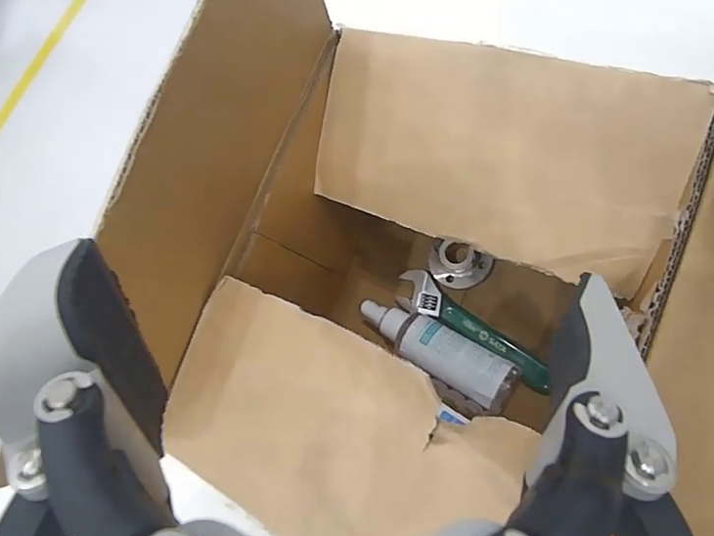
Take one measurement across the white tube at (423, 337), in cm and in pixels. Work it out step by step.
Actual size ≈ 13.7 cm
Edge pixels: (366, 301), (509, 393)
Apparent size = √((509 - 366)² + (393 - 301)²) = 170 px
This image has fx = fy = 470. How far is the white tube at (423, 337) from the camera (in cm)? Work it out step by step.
Distance = focal length × actual size / apparent size = 470 × 13.7 / 170 = 37.9 cm
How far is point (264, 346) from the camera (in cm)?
28.2
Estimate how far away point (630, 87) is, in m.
0.237
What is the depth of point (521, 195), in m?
0.270
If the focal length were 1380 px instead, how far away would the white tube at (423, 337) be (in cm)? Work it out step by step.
Distance = focal length × actual size / apparent size = 1380 × 13.7 / 170 = 111.2 cm
